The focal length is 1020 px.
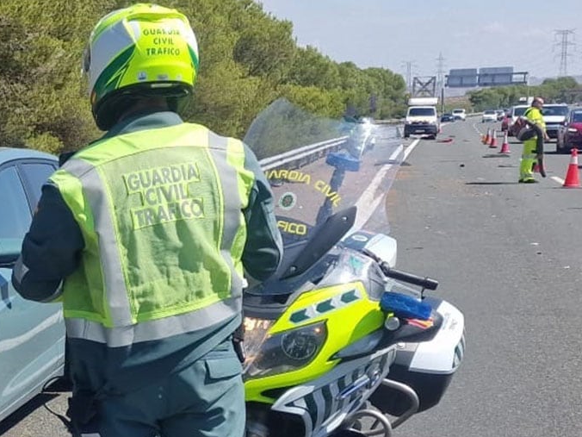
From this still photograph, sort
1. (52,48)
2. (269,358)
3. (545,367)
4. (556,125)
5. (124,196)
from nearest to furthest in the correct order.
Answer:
1. (124,196)
2. (269,358)
3. (545,367)
4. (52,48)
5. (556,125)

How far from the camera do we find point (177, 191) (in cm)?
257

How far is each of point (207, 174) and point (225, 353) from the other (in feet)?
1.53

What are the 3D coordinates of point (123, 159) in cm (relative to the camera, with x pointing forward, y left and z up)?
(256, 42, 15)

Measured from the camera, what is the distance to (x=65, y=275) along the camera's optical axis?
2589 millimetres

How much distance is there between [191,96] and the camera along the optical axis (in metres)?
2.86

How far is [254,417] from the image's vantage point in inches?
133

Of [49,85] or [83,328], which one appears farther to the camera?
[49,85]

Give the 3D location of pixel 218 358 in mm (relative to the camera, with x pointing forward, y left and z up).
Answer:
(2631, 187, -358)

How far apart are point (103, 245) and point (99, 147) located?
256 millimetres

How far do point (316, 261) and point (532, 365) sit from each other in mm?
3583

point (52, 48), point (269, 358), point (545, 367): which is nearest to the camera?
point (269, 358)

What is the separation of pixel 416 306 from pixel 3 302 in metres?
2.52

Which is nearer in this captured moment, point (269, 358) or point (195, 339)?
point (195, 339)

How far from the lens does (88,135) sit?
610 inches

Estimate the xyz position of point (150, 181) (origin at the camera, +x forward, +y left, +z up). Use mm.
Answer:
(2548, 350, 92)

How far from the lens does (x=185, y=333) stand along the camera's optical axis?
101 inches

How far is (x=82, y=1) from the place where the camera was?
13.9 metres

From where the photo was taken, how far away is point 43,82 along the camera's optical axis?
12.7 m

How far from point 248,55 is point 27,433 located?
1080 inches

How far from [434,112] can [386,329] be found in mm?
53808

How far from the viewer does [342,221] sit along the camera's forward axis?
3655mm

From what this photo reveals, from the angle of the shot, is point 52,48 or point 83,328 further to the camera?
point 52,48
